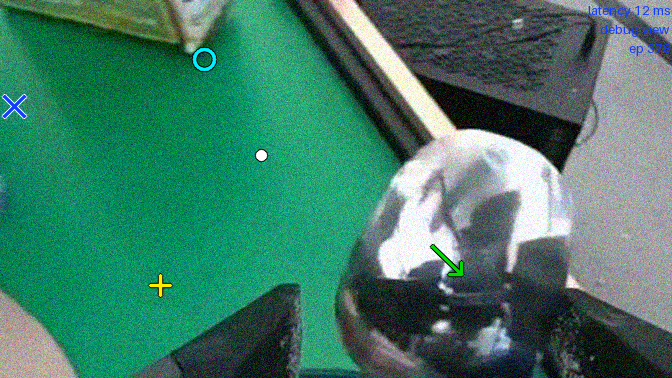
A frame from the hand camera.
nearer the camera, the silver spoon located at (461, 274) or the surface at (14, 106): The silver spoon located at (461, 274)
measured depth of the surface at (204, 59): 40.3 centimeters
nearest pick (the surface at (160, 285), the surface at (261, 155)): The surface at (160, 285)
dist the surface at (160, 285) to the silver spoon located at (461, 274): 23.5 centimeters
